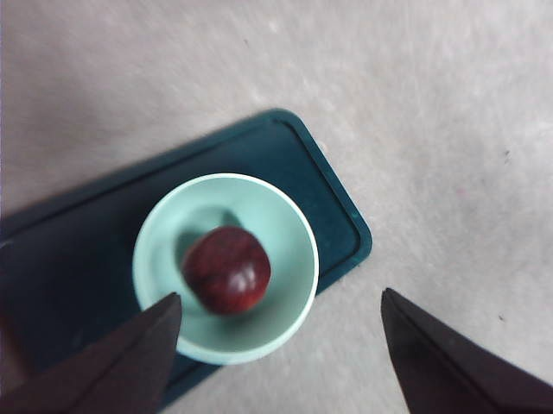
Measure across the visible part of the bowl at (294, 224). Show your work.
True size ≈ 12.3 cm
Opposite edges: (165, 195), (289, 338)
Size in pixels = √((289 - 165)² + (338 - 195)²) = 189 px
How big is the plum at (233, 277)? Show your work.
True size ≈ 5.7 cm
Opposite edges: (204, 237), (254, 304)
Size in pixels = √((254 - 204)² + (304 - 237)²) = 84 px
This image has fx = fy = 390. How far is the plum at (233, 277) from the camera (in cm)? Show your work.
Distance from the camera = focal length × true size / size in pixels = 390 × 5.7 / 84 = 26.5 cm
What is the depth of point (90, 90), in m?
0.32
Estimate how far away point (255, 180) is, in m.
0.28
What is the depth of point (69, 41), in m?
0.33
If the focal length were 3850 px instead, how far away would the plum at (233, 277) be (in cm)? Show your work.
Distance from the camera = focal length × true size / size in pixels = 3850 × 5.7 / 84 = 261.2 cm
